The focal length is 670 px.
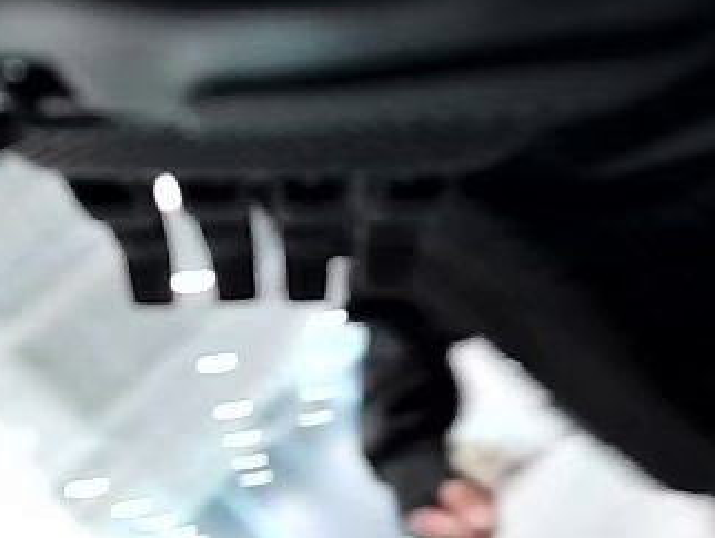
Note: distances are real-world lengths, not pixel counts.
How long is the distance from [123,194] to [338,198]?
1.35 inches

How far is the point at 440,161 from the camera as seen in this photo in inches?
2.83

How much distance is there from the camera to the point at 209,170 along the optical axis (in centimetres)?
7.3

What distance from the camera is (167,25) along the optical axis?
5.2 cm

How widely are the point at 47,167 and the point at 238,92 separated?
2.9cm

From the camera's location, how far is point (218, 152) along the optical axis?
69mm

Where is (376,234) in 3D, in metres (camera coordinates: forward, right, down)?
(0.117, 0.003, -0.006)

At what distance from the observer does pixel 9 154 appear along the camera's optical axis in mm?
72

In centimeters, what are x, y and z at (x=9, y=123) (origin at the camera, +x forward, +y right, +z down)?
(6.7, -3.5, -1.5)

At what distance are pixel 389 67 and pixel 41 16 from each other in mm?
28

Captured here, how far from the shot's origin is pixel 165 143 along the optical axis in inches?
2.69

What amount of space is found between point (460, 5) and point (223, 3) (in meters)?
0.02

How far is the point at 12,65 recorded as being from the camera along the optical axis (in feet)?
0.20

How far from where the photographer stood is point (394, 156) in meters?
0.07

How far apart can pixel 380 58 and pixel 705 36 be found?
2.7 centimetres

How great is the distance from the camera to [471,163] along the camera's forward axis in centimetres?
7.3

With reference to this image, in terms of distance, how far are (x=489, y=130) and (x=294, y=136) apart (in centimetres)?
1.9

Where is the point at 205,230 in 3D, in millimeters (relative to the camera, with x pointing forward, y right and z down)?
(117, -27, -7)
